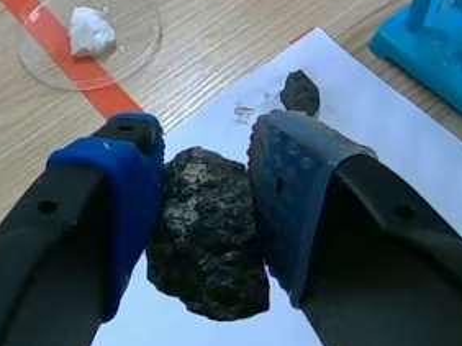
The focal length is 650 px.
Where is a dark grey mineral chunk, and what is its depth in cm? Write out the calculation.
Position in the image: (205, 250)
Edges: (208, 151), (208, 317)
Apparent size = 317 - 151 = 166 px
Real size ≈ 3.7 cm
Depth = focal length × real size / apparent size = 650 × 3.7 / 166 = 14.5 cm
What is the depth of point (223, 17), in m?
0.41
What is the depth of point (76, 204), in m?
0.10
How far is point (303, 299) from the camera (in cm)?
12.4
